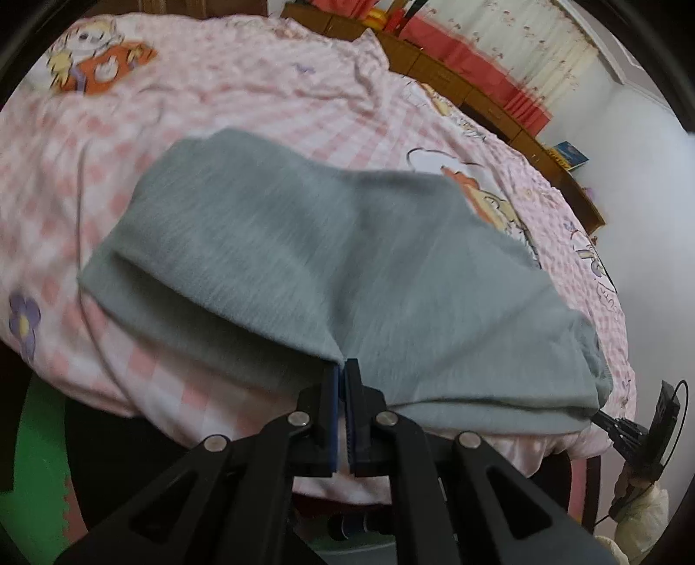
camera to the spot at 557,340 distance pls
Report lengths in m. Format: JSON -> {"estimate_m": 0.220}
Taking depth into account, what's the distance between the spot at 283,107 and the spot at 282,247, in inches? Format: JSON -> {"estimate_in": 10.6}
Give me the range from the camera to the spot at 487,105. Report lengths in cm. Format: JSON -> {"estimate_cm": 156.7}
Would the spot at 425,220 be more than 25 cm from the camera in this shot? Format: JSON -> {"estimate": false}
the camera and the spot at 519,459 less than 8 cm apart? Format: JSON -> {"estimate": false}
